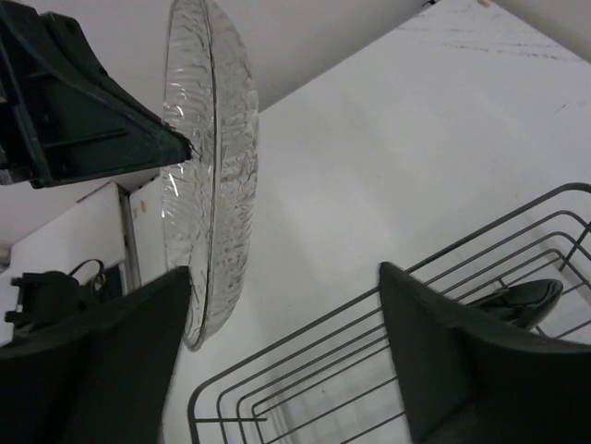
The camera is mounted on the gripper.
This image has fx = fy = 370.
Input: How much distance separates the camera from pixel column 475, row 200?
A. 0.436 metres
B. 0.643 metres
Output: A.
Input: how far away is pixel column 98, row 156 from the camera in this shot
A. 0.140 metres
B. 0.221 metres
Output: B.
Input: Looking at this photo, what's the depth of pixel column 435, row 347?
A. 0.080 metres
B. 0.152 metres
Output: A.
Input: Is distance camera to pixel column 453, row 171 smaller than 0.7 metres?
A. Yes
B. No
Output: A.
